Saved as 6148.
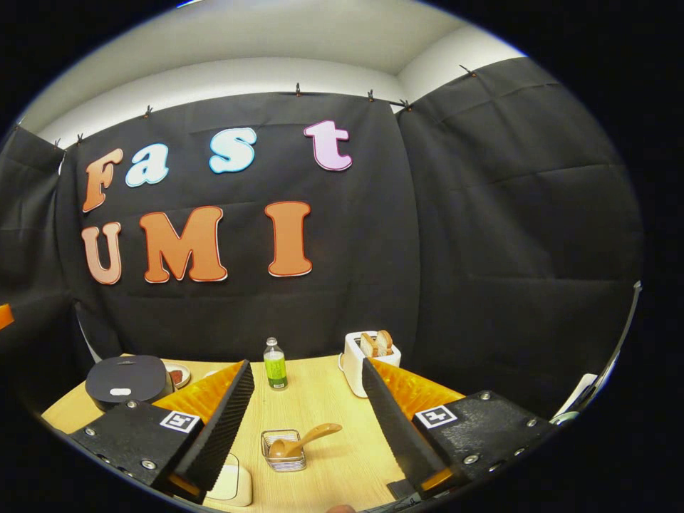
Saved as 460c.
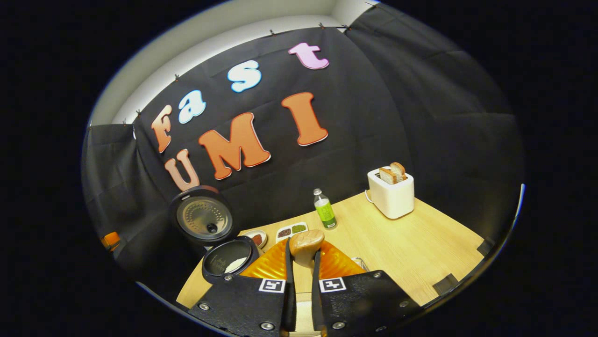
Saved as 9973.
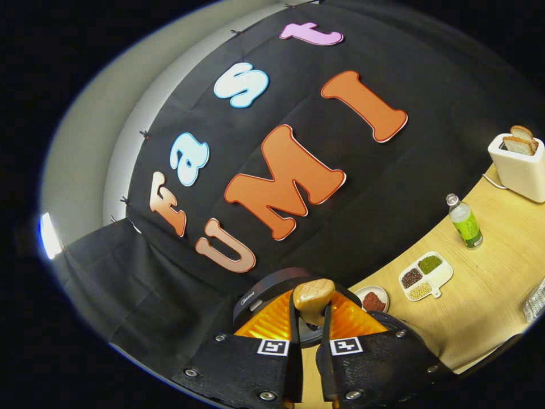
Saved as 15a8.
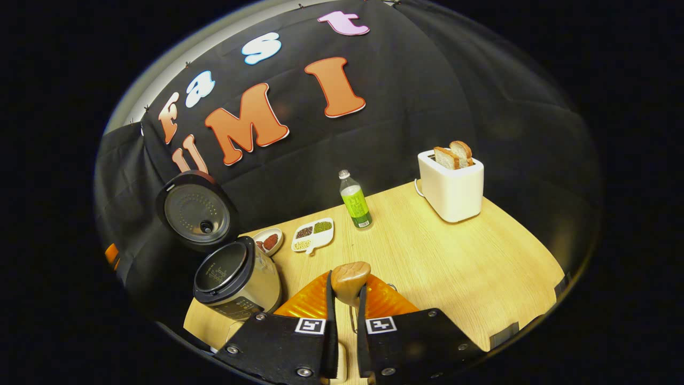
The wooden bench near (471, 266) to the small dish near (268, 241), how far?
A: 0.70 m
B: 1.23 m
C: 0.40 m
A: 0.70 m
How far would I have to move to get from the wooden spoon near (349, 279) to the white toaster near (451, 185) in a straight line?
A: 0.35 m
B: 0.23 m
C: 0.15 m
A: 0.35 m
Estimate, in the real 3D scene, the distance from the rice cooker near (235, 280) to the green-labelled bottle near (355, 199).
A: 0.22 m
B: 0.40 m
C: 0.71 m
B: 0.40 m
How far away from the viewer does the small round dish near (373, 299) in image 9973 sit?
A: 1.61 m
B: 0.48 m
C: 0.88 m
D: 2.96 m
B: 0.48 m
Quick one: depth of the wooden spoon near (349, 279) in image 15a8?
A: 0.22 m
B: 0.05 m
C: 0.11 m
C: 0.11 m
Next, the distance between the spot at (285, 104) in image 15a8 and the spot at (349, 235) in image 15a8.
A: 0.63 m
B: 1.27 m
A: 0.63 m
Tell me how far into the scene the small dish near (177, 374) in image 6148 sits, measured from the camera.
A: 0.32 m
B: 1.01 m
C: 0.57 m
C: 0.57 m
